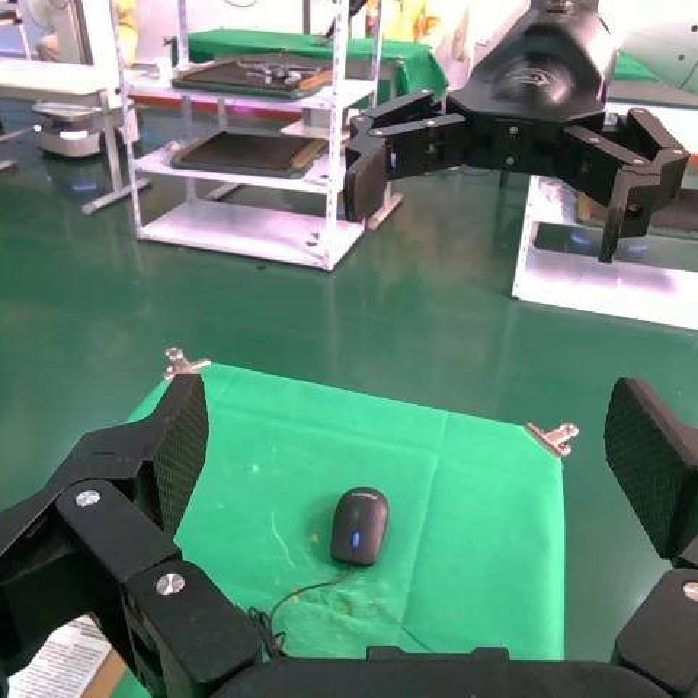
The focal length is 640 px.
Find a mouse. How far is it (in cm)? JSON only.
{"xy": [358, 525], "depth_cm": 68.8}
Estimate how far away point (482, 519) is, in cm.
74.8
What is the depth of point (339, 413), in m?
0.898
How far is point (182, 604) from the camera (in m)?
0.084
